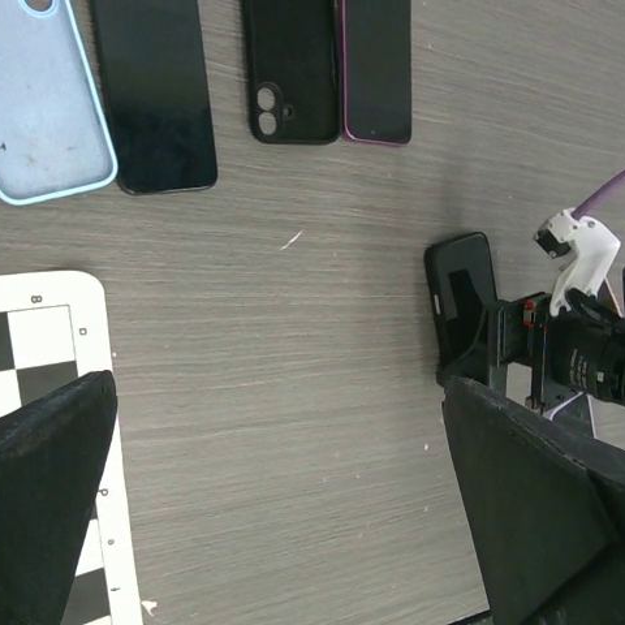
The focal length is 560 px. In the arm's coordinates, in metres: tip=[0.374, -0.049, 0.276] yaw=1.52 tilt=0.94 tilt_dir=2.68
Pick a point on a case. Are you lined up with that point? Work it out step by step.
Case: pixel (13, 51)
Spot straight below the gripper: (93, 329)
Offset right in the image ≈ -0.049 m
Offset up in the image ≈ 0.169 m
Image right, in the arm's axes = (cos(yaw), sin(yaw)) = (cos(1.52), sin(1.52)) = (0.051, 0.999)
Image up, in the arm's axes = (-sin(yaw), cos(yaw)) = (-0.999, 0.051)
Move = offset right × image right + offset up × image up = -0.049 × (0.051, 0.999) + 0.169 × (-0.999, 0.051) = (-0.171, -0.040) m
Goal = tip + move = (0.374, -0.049) + (-0.171, -0.040) = (0.203, -0.089) m
Distance to move = √((-0.171)² + (-0.040)²) = 0.176 m
Lined up (within 0.02 m)? 0.176 ≥ 0.02, so no
